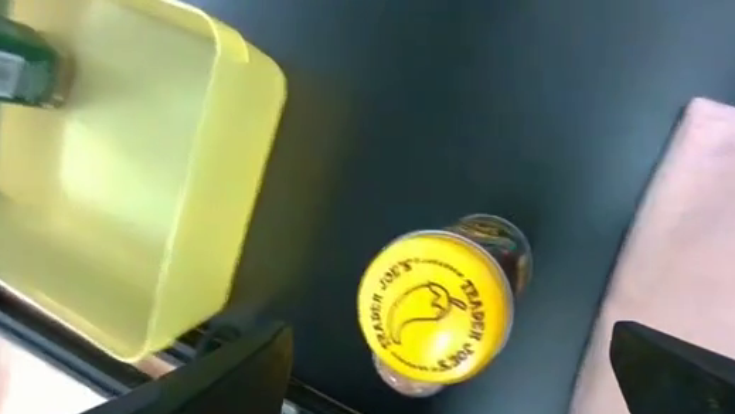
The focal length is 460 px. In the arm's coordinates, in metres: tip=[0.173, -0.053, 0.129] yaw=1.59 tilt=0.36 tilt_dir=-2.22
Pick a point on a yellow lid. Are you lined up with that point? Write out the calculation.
Yellow lid: at (434, 292)
Where the gripper would land: (473, 312)
Offset right in the picture ≈ -0.012 m
Offset up in the picture ≈ 0.005 m
Picture right, in the arm's axes = (cos(yaw), sin(yaw)) = (cos(1.59), sin(1.59)) = (-0.019, 1.000)
Picture up, in the arm's axes = (-sin(yaw), cos(yaw)) = (-1.000, -0.019)
Move = offset right × picture right + offset up × picture up = -0.012 × (-0.019, 1.000) + 0.005 × (-1.000, -0.019) = (-0.005, -0.012) m
New position = tip + move = (0.173, -0.053) + (-0.005, -0.012) = (0.168, -0.065) m
Distance to move = √((-0.005)² + (-0.012)²) = 0.013 m
Lined up (within 0.02 m)? 0.013 < 0.02, so yes
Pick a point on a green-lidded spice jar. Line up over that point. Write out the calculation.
Green-lidded spice jar: at (13, 68)
Where the gripper would land: (473, 312)
Offset right in the picture ≈ -0.309 m
Offset up in the picture ≈ 0.118 m
Picture right, in the arm's axes = (cos(yaw), sin(yaw)) = (cos(1.59), sin(1.59)) = (-0.019, 1.000)
Picture up, in the arm's axes = (-sin(yaw), cos(yaw)) = (-1.000, -0.019)
Move = offset right × picture right + offset up × picture up = -0.309 × (-0.019, 1.000) + 0.118 × (-1.000, -0.019) = (-0.112, -0.311) m
New position = tip + move = (0.173, -0.053) + (-0.112, -0.311) = (0.061, -0.364) m
Distance to move = √((-0.112)² + (-0.311)²) = 0.331 m
Already lined up (within 0.02 m)? 0.331 ≥ 0.02, so no
